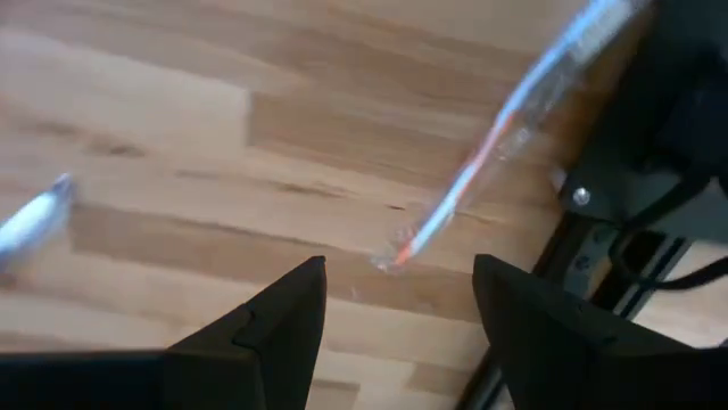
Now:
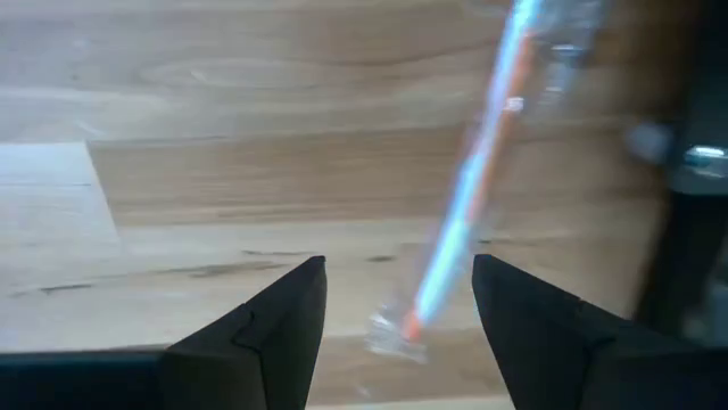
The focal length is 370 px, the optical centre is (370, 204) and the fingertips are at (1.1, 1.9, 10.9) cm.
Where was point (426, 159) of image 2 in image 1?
[440, 157]
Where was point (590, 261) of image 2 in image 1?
[512, 240]
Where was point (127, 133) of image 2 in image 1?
[276, 92]
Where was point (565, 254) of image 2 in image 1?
[500, 232]
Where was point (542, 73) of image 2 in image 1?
[517, 131]
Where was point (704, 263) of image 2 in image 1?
[570, 253]
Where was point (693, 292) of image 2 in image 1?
[562, 269]
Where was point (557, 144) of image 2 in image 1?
[513, 169]
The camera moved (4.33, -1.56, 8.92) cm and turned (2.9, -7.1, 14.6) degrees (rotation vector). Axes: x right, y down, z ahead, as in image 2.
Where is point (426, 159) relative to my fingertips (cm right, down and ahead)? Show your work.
Same point in image 1: (440, 157)
Lens distortion: small
Without the rotation = (440, 157) rotated by (-2.9, 7.1, -14.6) degrees = (476, 152)
Disparity in x = 476 − 426 = 50 px
Pixels from centre = 476 − 370 = 106 px
Depth = (focal length × move right − pixels from centre × move ahead) / disparity = (370 × 4.33 − 106 × 8.92) / 50 = (1602.1 − 945.52) / 50 = 656.58 / 50 = 13.1 cm
Right of the camera = (x − centre x) × depth / focal length = (426 − 370) × 13.1 / 370 = 2.0 cm
Down from the camera = (y − centre y) × depth / focal length = (159 − 204) × 13.1 / 370 = -1.6 cm
From the fingertips = (right, down, depth) − fingertips = (2.0, -1.6, 13.1) − (1.1, 1.9, 10.9) = (0.9, -3.5, 2.2) cm
Between the fingers? no
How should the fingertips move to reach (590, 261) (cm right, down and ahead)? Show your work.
Same point in image 1: (512, 240)
Lens distortion: small
Without the rotation = (512, 240) rotated by (-2.9, 7.1, -14.6) degrees = (575, 216)
Disparity in y = 216 − 261 = -45 px
Pixels from centre = 216 − 204 = 12 px
Depth = (focal length × move down − pixels from centre × move ahead) / disparity = (370 × (-1.56) − 12 × 8.92) / (-45) = (-577.2 − 107.04) / (-45) = -684.24 / (-45) = 15.2 cm
Right of the camera = (x − centre x) × depth / focal length = (590 − 370) × 15.2 / 370 = 9.0 cm
Down from the camera = (y − centre y) × depth / focal length = (261 − 204) × 15.2 / 370 = 2.3 cm
From the fingertips = (right, down, depth) − fingertips = (9.0, 2.3, 15.2) − (1.1, 1.9, 10.9) = (7.9, 0.4, 4.3) cm
Between the fingers? no
